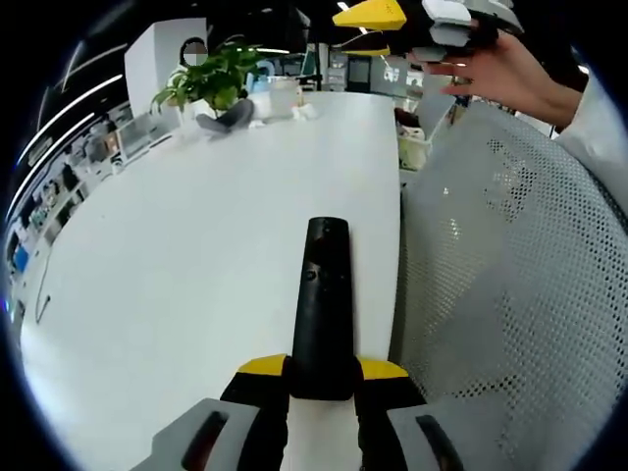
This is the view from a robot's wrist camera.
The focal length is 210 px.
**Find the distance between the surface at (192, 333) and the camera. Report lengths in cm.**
12.9 centimeters

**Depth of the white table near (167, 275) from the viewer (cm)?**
16.3 centimeters

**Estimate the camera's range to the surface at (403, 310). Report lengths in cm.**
16.4 centimeters

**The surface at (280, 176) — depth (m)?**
0.271 meters

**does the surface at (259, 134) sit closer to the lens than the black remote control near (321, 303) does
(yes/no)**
No

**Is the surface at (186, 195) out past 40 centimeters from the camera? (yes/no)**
No

